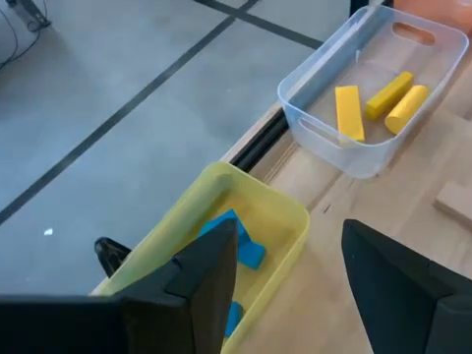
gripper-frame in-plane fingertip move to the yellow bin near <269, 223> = left: 0.007 m, then down: 0.116 m
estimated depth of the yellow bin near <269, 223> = 0.365 m
